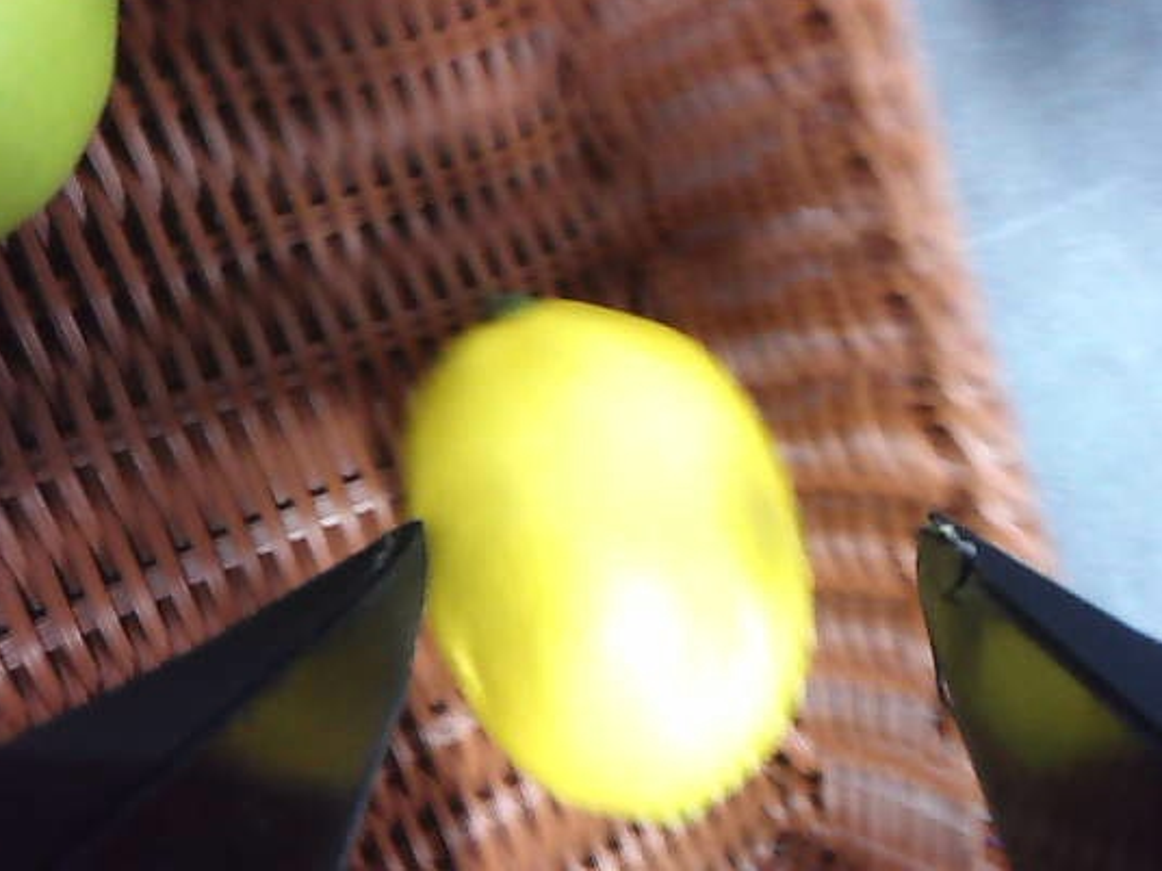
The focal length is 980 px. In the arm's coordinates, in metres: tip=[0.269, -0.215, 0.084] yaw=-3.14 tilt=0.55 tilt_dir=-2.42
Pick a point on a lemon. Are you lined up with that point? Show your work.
Lemon: at (614, 560)
Where the gripper would land: (661, 577)
Error right in the picture ≈ -0.006 m
Error up in the picture ≈ 0.003 m
Picture right, in the arm's axes = (cos(yaw), sin(yaw)) = (cos(-3.14), sin(-3.14)) = (-1.000, -0.002)
Picture up, in the arm's axes = (-sin(yaw), cos(yaw)) = (0.002, -1.000)
Move = error right × picture right + error up × picture up = -0.006 × (-1.000, -0.002) + 0.003 × (0.002, -1.000) = (0.006, -0.003) m
Goal = tip + move = (0.269, -0.215) + (0.006, -0.003) = (0.275, -0.218) m
Distance to move = √(0.006² + (-0.003)²) = 0.007 m
Lined up (within 0.02 m)? 0.007 < 0.02, so yes
